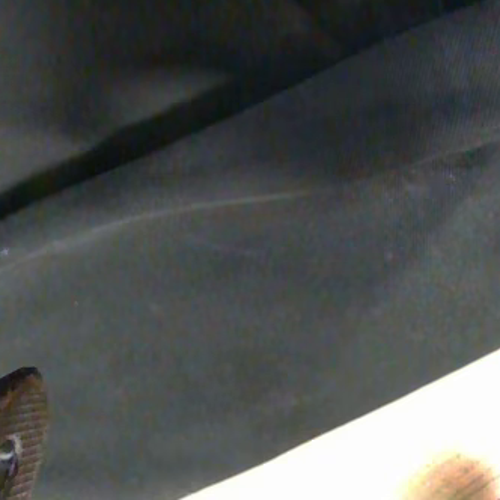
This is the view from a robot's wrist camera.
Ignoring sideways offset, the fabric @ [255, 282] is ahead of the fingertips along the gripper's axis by 7.3 cm.
